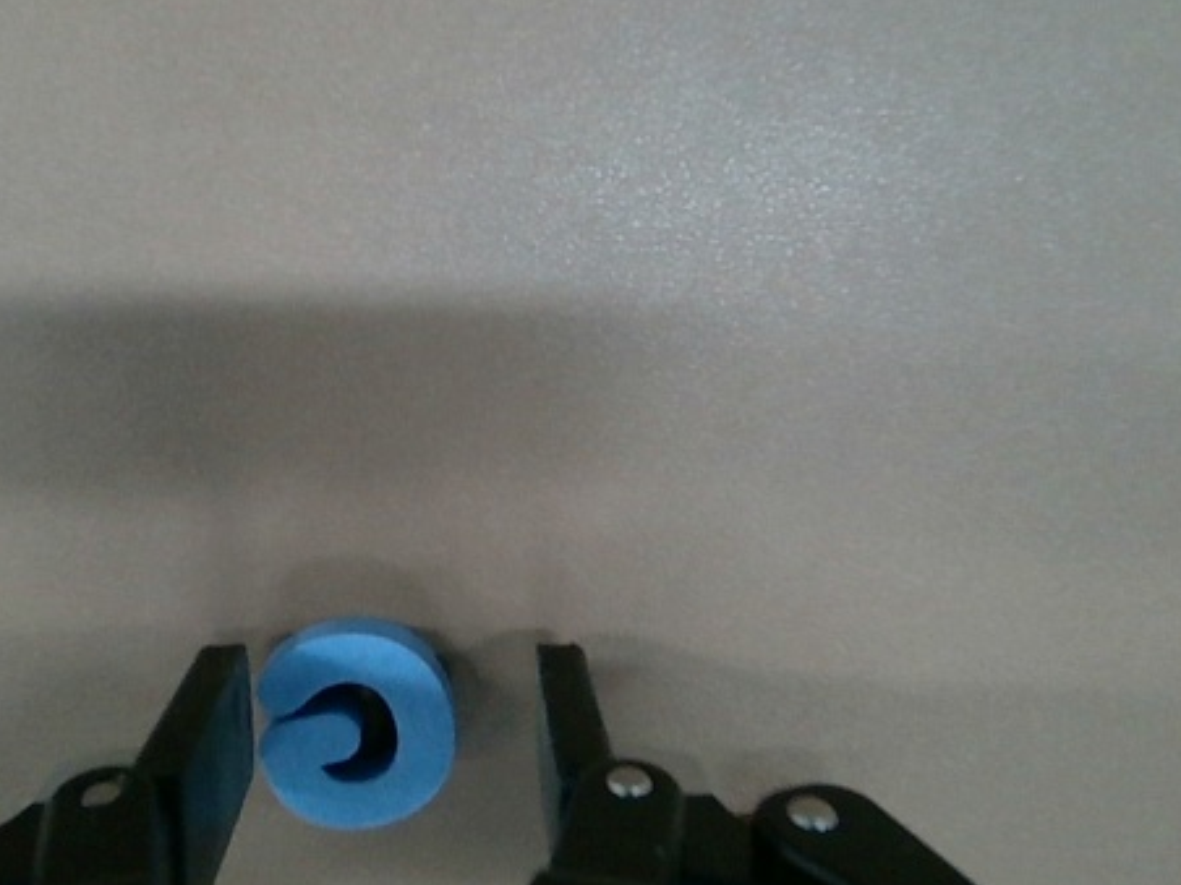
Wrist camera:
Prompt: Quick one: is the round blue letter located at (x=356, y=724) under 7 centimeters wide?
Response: yes

